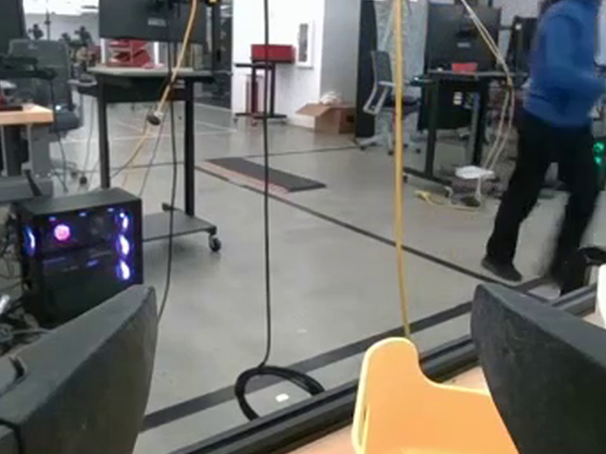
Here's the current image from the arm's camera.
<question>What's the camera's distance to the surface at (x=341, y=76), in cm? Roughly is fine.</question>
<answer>561cm.</answer>
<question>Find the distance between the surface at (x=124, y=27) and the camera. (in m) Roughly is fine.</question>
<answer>2.14m.</answer>
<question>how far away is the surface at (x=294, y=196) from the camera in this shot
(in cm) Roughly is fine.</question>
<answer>370cm.</answer>
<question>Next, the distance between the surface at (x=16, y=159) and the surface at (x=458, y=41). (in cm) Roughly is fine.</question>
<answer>326cm.</answer>
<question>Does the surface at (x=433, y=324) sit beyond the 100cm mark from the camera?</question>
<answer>Yes.</answer>
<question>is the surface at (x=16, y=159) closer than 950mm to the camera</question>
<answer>No.</answer>
